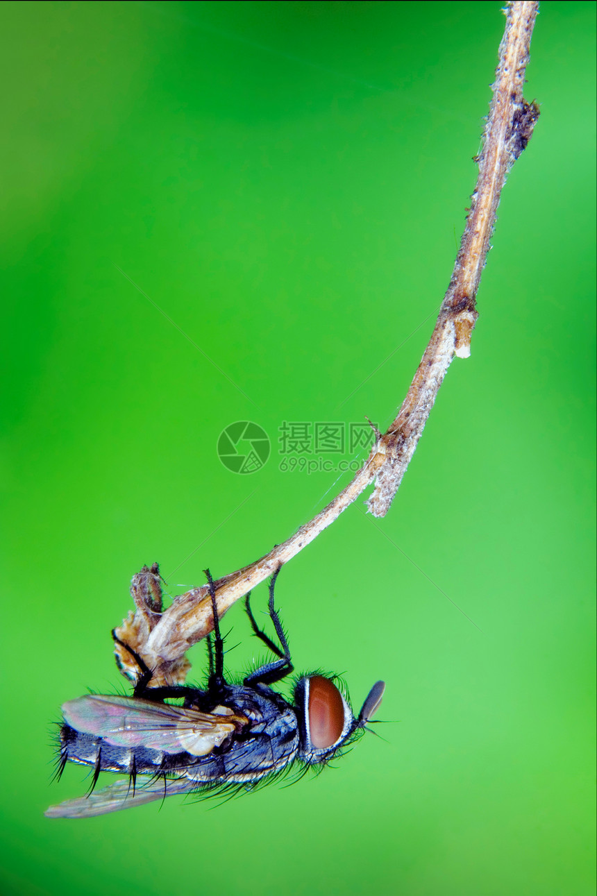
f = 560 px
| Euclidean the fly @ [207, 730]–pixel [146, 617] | 0.4 cm |
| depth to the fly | 1.6 cm |
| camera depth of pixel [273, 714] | 1.7 cm |
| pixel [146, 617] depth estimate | 1.7 cm |
